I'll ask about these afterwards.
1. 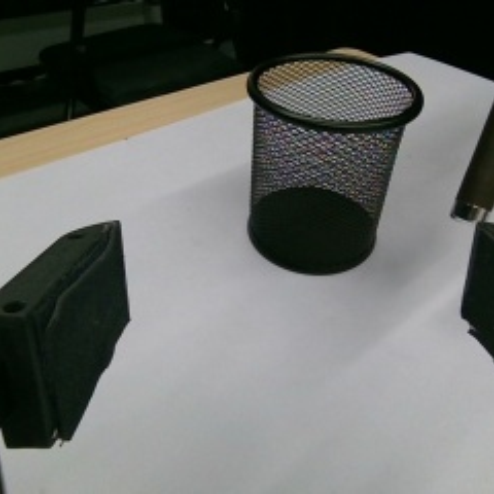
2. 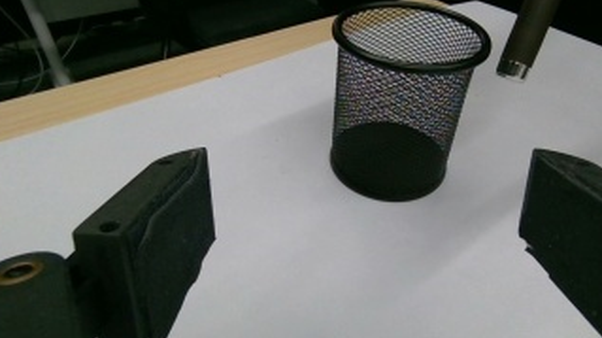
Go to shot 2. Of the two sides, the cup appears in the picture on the right.
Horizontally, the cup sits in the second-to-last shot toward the right.
